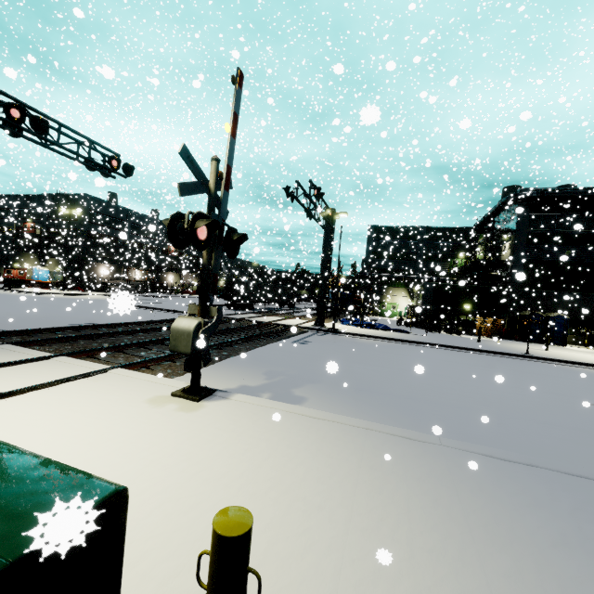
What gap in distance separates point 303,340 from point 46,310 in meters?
17.4

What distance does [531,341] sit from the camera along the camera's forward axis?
1091 inches

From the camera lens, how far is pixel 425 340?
2088 centimetres

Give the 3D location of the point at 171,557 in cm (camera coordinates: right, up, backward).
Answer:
(-110, -228, -260)

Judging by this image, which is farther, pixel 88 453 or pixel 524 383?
pixel 524 383

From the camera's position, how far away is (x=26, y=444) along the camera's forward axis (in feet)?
13.3

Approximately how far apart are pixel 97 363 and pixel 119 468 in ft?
20.2

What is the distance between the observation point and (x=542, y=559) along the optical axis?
2939 millimetres

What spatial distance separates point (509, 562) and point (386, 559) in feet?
5.00

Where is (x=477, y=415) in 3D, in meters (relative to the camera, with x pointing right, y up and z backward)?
(4.62, -3.03, -7.61)

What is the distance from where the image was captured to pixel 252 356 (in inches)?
467

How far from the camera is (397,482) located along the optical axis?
398cm

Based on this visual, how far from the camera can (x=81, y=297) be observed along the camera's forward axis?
109ft

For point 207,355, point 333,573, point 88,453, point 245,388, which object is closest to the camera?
point 333,573

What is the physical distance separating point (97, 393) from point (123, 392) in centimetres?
47

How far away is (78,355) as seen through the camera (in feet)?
29.0

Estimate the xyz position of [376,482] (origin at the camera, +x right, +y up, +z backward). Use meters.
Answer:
(1.05, -2.45, -3.94)

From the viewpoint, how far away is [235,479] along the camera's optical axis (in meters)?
3.75

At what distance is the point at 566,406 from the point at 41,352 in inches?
624

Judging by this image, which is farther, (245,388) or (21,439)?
(245,388)

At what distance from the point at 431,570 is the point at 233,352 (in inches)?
402

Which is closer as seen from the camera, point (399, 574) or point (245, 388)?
point (399, 574)

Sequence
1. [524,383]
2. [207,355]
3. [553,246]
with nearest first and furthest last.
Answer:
[207,355] < [524,383] < [553,246]
